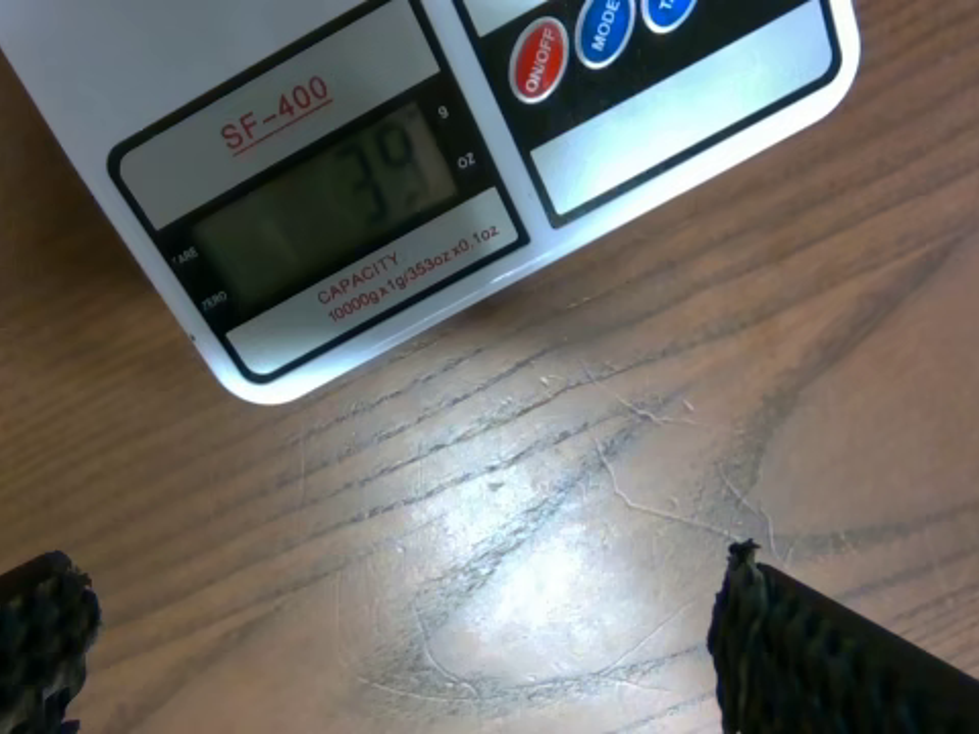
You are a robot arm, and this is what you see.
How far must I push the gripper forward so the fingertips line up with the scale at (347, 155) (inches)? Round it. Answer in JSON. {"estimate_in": 3}
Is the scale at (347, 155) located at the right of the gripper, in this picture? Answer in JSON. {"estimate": false}
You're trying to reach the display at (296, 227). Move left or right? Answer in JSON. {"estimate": "left"}
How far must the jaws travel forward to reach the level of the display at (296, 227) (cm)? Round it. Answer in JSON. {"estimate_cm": 6}
